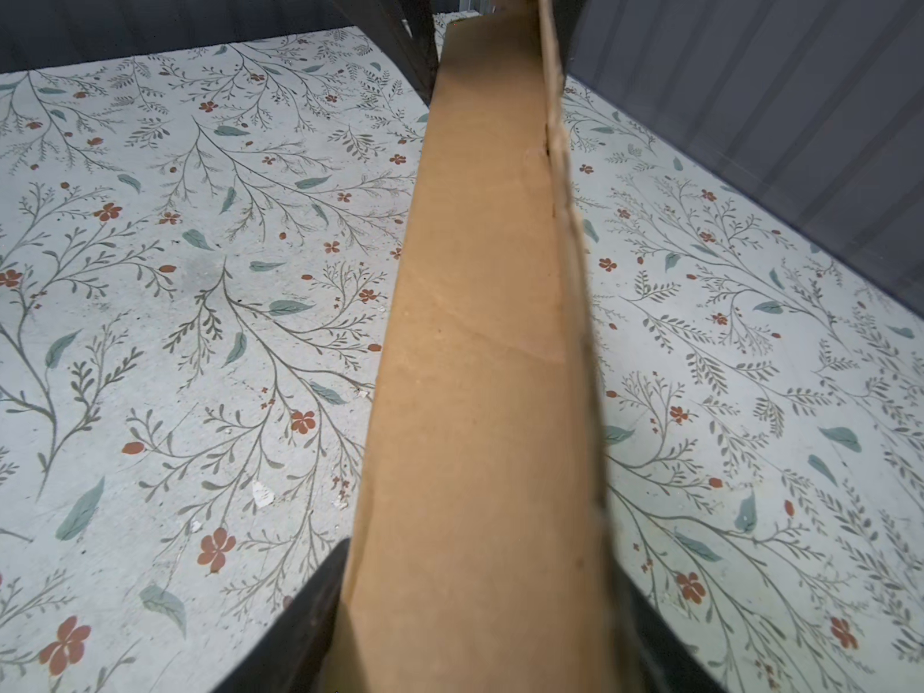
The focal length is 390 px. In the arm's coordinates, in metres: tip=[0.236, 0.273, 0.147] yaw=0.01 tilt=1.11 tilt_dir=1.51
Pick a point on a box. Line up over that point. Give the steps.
Box: at (489, 360)
Where the gripper would land: (427, 607)
Gap right in the picture ≈ 0.001 m
Gap up in the picture ≈ 0.036 m
Picture right, in the arm's axes = (cos(yaw), sin(yaw)) = (cos(0.01), sin(0.01)) = (1.000, 0.010)
Picture up, in the arm's axes = (-sin(yaw), cos(yaw)) = (-0.010, 1.000)
Move = gap right · picture right + gap up · picture up = 0.001 · (1.000, 0.010) + 0.036 · (-0.010, 1.000) = (0.001, 0.036) m
Target = tip + move = (0.236, 0.273) + (0.001, 0.036) = (0.237, 0.309) m
Length of the move = √(0.001² + 0.036²) = 0.036 m
Lined up already (within 0.02 m)? 0.036 ≥ 0.02, so no
